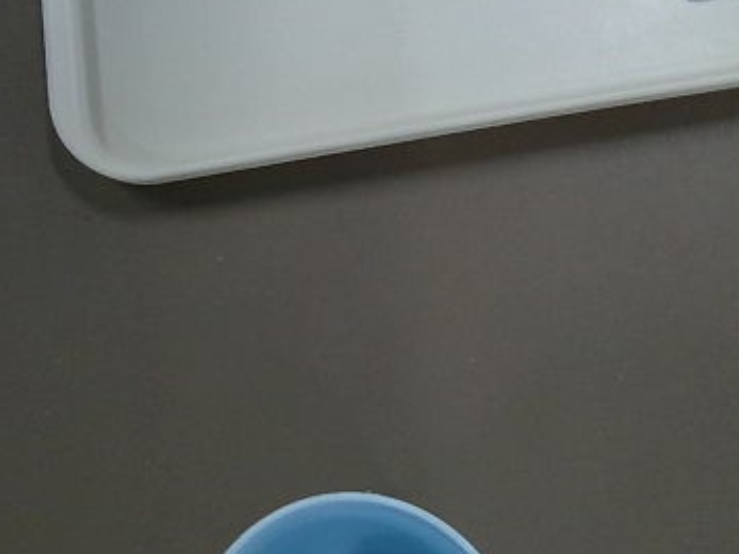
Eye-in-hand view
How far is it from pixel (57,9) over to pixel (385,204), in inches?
5.5 inches
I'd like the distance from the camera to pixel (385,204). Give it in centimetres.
32.2 centimetres
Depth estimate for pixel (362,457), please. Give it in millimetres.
301 millimetres
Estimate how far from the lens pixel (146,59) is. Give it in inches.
13.4 inches
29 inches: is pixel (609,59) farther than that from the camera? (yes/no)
no
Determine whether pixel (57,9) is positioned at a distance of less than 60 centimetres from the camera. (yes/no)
yes
